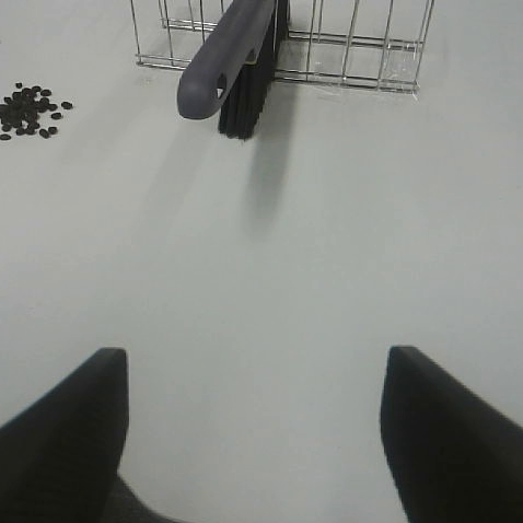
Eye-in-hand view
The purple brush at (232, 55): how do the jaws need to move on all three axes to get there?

left 0.009 m, then up 0.058 m, then forward 0.304 m

